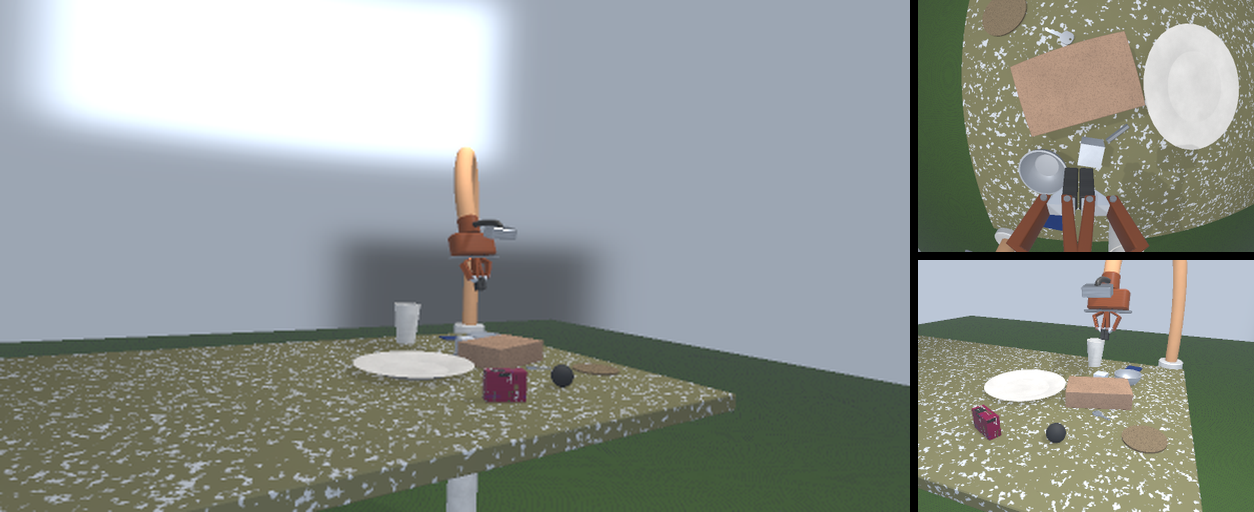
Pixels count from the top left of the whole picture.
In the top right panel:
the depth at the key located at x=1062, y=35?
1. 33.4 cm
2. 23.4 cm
2
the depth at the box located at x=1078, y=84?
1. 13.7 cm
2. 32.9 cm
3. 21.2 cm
3
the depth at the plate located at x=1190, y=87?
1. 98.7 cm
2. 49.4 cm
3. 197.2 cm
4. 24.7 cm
4
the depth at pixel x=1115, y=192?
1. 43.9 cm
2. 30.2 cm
2
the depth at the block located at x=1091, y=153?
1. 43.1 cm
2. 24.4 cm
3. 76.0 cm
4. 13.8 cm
2
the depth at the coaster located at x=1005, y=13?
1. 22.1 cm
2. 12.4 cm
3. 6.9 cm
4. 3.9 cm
1
